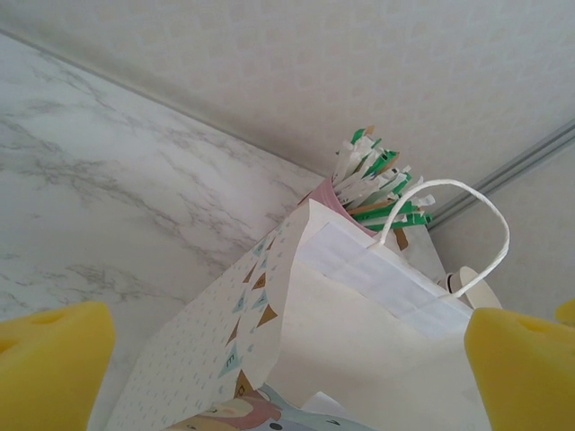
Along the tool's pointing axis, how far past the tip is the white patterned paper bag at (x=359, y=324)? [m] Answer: 0.144m
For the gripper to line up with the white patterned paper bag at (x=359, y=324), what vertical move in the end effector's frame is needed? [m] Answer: 0.151m down
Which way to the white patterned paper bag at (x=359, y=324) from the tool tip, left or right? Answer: Right
